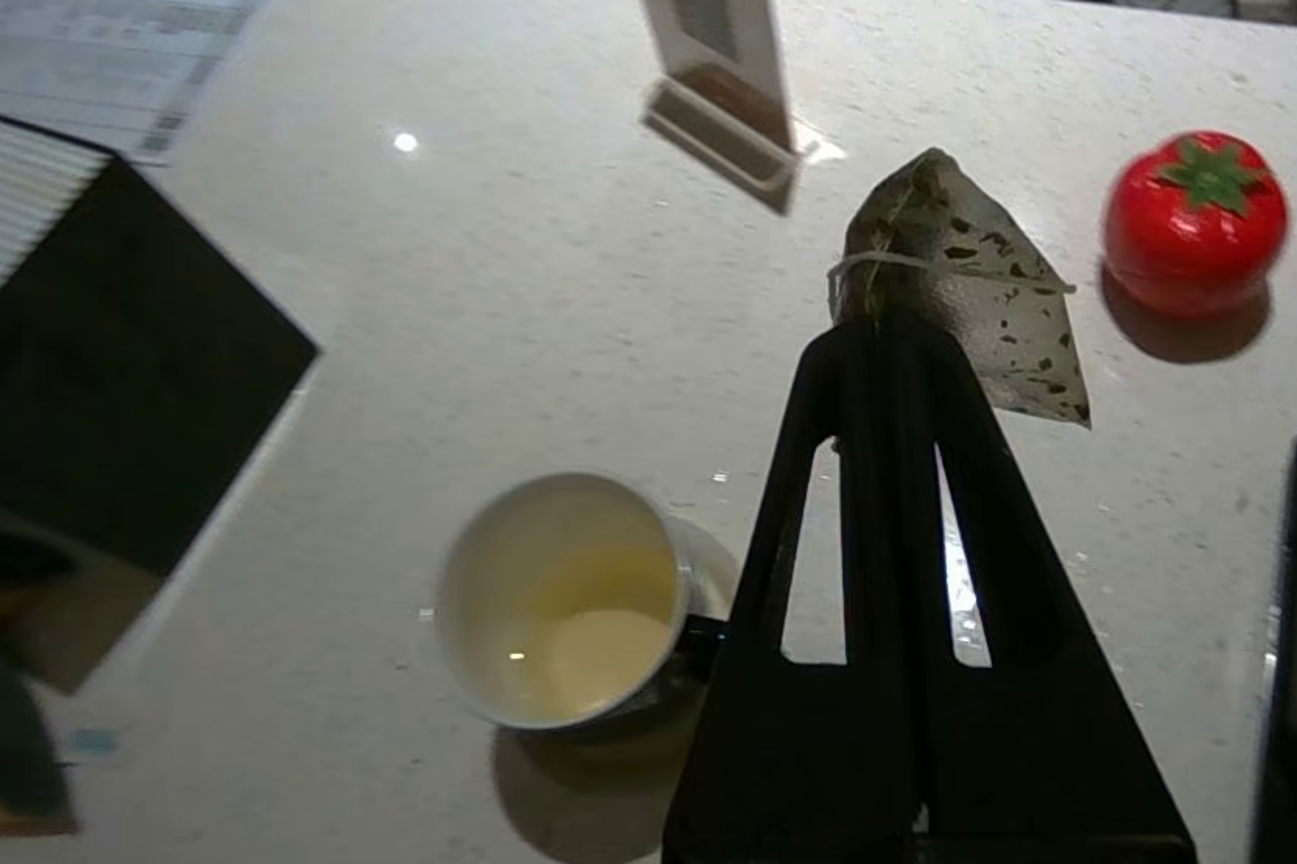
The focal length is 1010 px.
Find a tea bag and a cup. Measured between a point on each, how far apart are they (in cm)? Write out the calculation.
Tea bag: pixel (961, 287), depth ≈ 14.2 cm
Cup: pixel (559, 618), depth ≈ 36.8 cm
Gap across the image ≈ 14.9 cm
Depth gap = 36.8 − 14.2 = 22.6 cm
Total distance = √(gap across the image² + depth gap²) = √(14.9² + 22.6²) = 27.1 cm
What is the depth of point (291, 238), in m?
0.52
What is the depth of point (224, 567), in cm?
43.4
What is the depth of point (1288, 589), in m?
0.38
